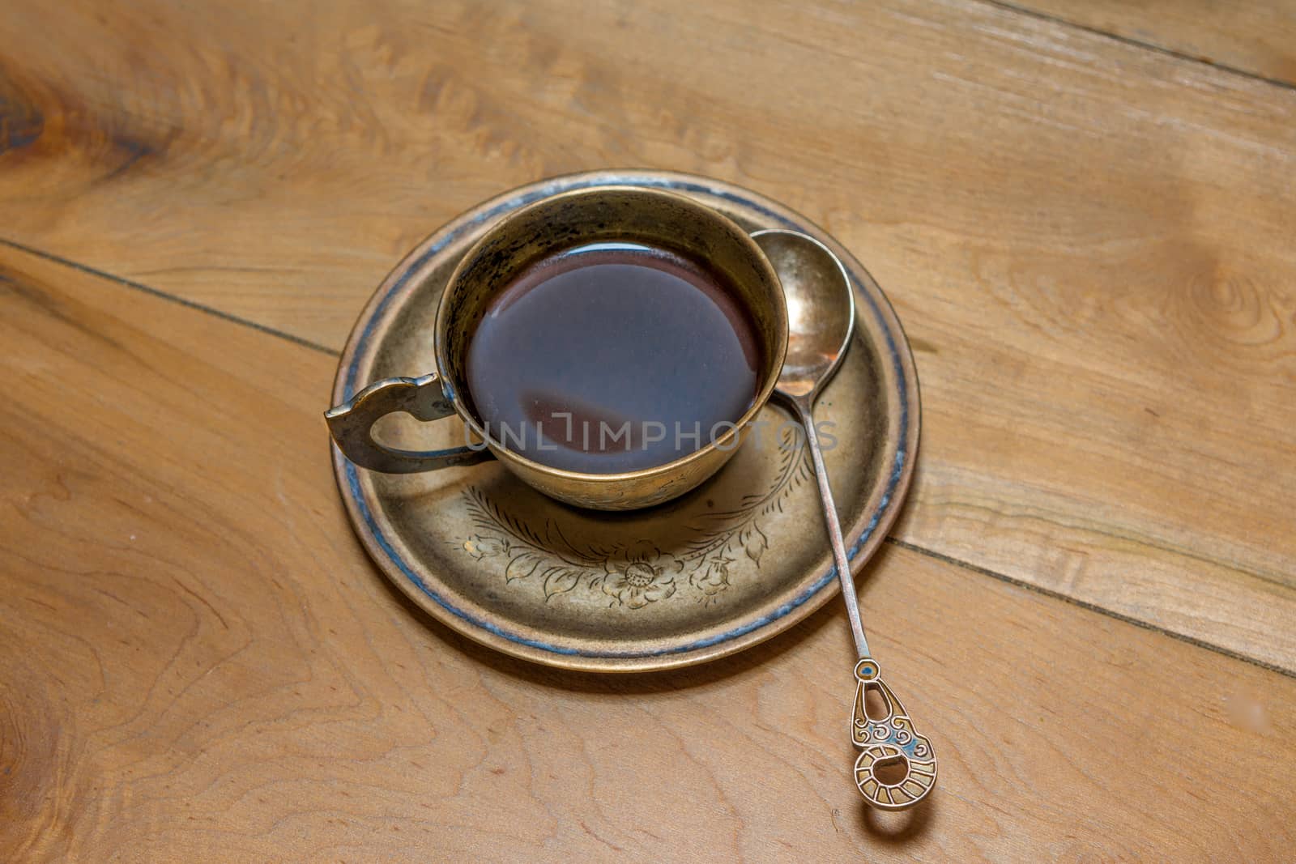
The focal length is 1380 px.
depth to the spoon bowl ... 279 mm.
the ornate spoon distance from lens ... 272 mm.
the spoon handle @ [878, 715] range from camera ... 259 mm.
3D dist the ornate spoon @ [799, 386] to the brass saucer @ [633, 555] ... 47 mm.
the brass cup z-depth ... 268 mm.
